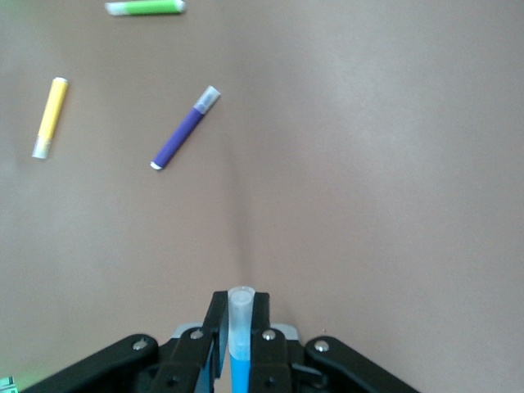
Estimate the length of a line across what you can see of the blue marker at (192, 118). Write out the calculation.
Real span: about 13.2 cm
Edge pixels: (154, 168), (215, 89)
Apparent span = sqrt((215 - 154)^2 + (168 - 89)^2) = 100 px
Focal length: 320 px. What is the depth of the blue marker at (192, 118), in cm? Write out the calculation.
Depth = focal length * real span / apparent span = 320 * 13.2 / 100 = 42.2 cm
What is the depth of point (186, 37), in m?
0.437
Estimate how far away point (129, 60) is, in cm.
46.8
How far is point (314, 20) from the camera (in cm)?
37.7
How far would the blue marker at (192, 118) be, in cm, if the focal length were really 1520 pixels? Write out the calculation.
Depth = focal length * real span / apparent span = 1520 * 13.2 / 100 = 200.6 cm
